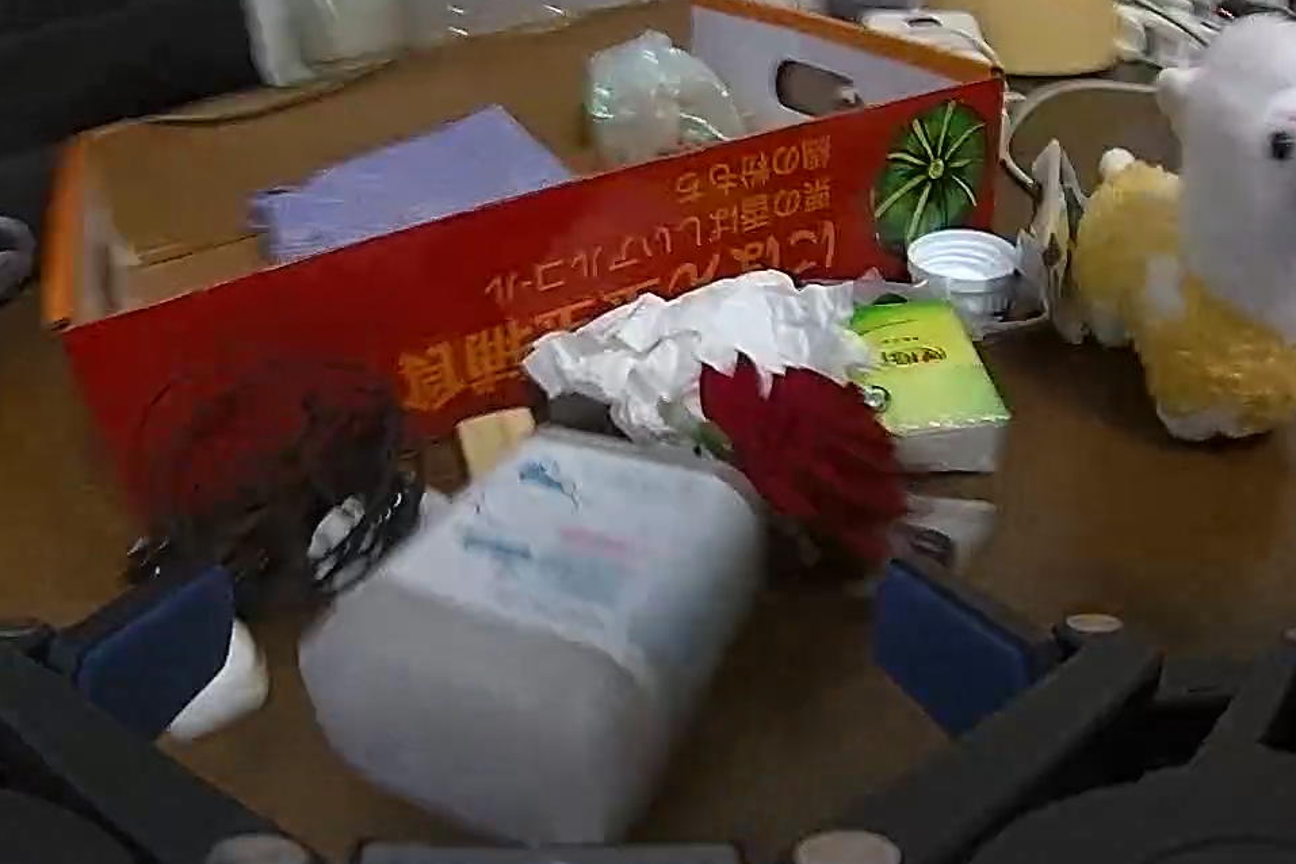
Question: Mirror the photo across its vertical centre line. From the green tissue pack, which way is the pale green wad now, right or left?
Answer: right

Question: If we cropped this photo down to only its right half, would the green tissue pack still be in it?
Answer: yes

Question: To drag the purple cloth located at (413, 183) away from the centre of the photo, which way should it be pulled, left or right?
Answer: left

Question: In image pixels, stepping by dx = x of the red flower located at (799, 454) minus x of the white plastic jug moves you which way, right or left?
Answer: right

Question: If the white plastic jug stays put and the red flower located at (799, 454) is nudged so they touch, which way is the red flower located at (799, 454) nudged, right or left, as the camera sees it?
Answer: left

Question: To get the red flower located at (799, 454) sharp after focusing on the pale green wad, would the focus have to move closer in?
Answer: yes

